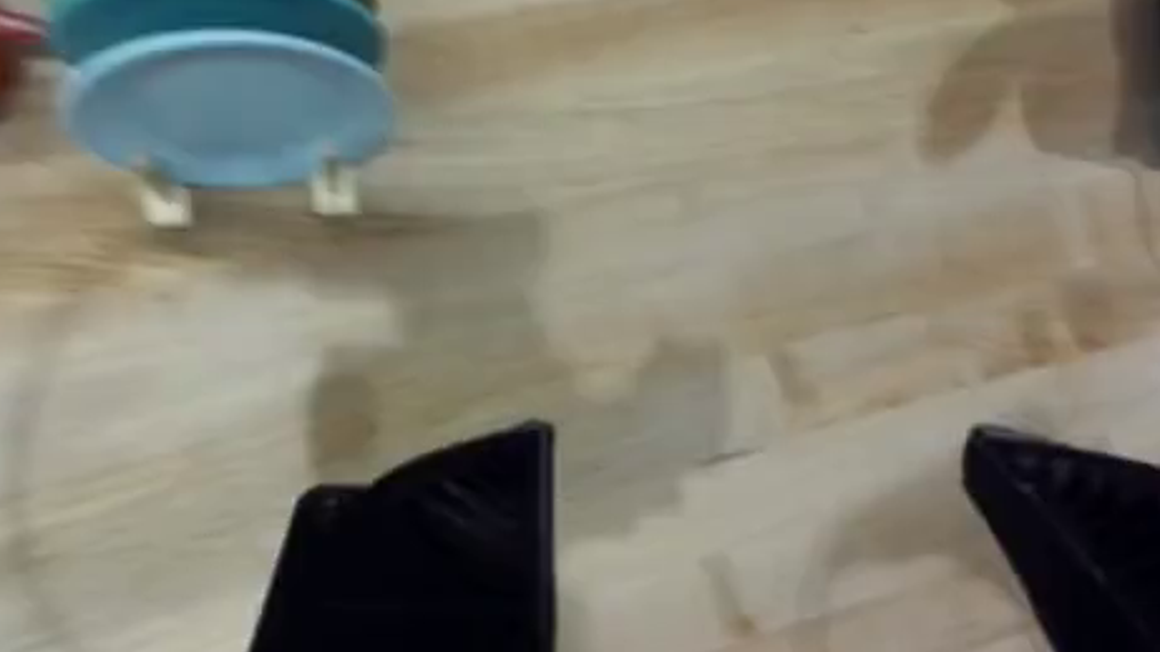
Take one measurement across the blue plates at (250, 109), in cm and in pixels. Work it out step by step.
Real size ~ 11.0 cm
Opposite edges: (64, 109), (391, 109)
Apparent size = 391 - 64 = 327 px
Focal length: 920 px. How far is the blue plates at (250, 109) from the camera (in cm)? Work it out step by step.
Depth = focal length * real size / apparent size = 920 * 11.0 / 327 = 30.9 cm
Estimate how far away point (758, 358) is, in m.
0.46
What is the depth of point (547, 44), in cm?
43.3
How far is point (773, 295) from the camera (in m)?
0.46
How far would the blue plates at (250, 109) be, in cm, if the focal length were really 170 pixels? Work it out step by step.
Depth = focal length * real size / apparent size = 170 * 11.0 / 327 = 5.7 cm
